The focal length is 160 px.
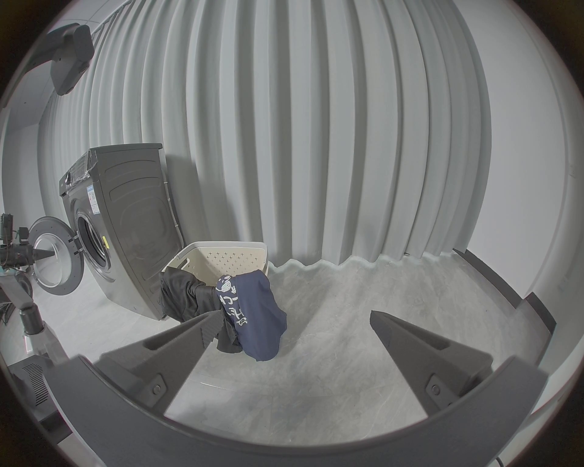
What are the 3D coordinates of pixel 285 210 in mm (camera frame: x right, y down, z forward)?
(-40, -129, 907)

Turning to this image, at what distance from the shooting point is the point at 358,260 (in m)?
1.078

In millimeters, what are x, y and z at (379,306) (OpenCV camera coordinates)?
(460, 386, 720)

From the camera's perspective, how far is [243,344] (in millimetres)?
464

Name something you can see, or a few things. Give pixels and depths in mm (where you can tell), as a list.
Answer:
- basket [222, 259]: 689 mm
- dark baseboard [510, 294]

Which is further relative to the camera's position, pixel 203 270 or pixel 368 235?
pixel 368 235

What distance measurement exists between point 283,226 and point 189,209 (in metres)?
0.612

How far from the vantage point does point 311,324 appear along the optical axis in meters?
0.660

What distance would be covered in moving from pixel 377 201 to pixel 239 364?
42.05 inches

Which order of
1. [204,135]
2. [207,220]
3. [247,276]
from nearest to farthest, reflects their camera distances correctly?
[247,276]
[204,135]
[207,220]

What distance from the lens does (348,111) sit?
2.116ft

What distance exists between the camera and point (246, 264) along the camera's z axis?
693mm

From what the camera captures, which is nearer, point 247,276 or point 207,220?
point 247,276

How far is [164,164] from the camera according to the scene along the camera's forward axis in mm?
670

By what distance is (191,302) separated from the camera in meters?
0.434

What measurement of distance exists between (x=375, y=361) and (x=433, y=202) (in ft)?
3.210

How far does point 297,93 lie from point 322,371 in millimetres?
1235

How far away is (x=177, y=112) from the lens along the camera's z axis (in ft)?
2.117
